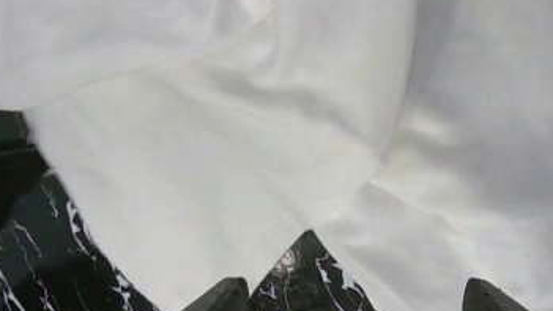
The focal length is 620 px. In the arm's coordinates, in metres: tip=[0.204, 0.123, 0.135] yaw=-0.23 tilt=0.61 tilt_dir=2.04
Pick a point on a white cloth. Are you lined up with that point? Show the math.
White cloth: at (257, 37)
Going straight down, the gripper lands at: (475, 154)
Gap right in the picture ≈ -0.089 m
Gap up in the picture ≈ 0.043 m
Picture right, in the arm's axes = (cos(yaw), sin(yaw)) = (cos(-0.23), sin(-0.23)) = (0.974, -0.228)
Picture up, in the arm's axes = (-sin(yaw), cos(yaw)) = (0.228, 0.974)
Move = gap right × picture right + gap up × picture up = -0.089 × (0.974, -0.228) + 0.043 × (0.228, 0.974) = (-0.077, 0.062) m
Target = tip + move = (0.204, 0.123) + (-0.077, 0.062) = (0.127, 0.185) m
Distance to move = √((-0.077)² + 0.062²) = 0.099 m
Lined up (within 0.02 m)? 0.099 ≥ 0.02, so no
